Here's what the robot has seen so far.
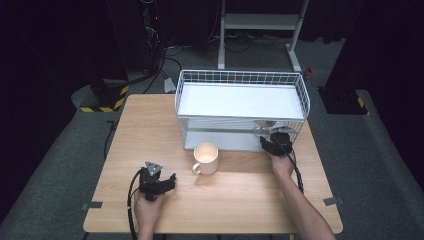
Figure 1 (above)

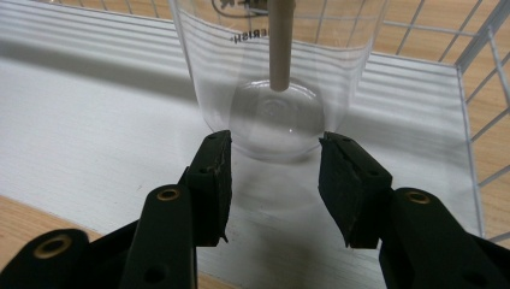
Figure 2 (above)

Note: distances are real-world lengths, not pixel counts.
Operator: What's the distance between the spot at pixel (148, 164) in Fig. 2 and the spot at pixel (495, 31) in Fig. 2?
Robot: Around 7.6 in.
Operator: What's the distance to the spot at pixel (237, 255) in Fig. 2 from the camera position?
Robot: 4.0 in, roughly.
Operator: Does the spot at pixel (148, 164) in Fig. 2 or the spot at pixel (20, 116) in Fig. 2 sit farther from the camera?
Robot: The spot at pixel (20, 116) in Fig. 2.
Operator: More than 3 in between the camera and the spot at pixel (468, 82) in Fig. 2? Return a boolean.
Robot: True
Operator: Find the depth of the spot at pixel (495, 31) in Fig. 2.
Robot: Around 5.4 in.
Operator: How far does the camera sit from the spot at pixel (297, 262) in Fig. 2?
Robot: Approximately 3.9 in.
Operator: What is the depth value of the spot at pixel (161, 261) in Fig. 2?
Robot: The camera is 1.9 in from the spot at pixel (161, 261) in Fig. 2.
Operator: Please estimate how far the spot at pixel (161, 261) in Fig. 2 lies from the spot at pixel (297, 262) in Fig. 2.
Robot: Roughly 2.6 in.
